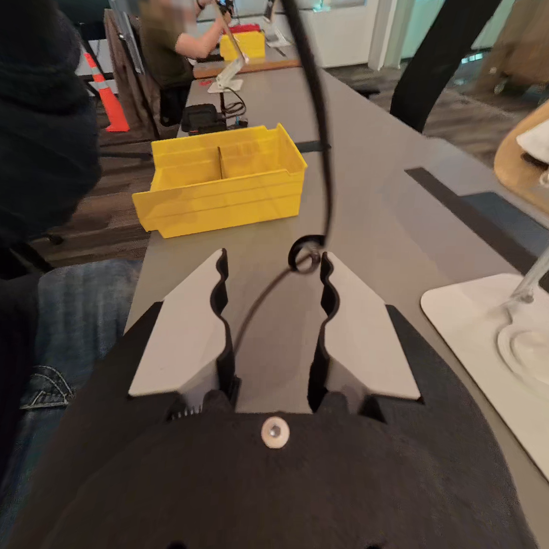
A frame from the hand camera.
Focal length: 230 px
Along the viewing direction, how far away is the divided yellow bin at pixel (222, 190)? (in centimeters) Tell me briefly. The distance between the lens and the divided yellow bin at pixel (222, 190) is 38.0 cm.
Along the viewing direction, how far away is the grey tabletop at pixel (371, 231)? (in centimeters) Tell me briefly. The distance between the lens and the grey tabletop at pixel (371, 231) is 41.8 cm.
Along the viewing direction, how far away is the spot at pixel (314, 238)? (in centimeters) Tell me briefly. The distance between the lens and the spot at pixel (314, 238) is 21.0 cm.
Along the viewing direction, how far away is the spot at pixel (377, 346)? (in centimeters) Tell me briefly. The distance between the lens and the spot at pixel (377, 346) is 7.4 cm.
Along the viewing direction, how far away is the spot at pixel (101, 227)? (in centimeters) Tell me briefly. The distance between the lens and the spot at pixel (101, 227) is 163.5 cm.
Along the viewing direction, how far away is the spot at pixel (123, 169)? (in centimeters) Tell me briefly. The distance between the lens and the spot at pixel (123, 169) is 221.2 cm.
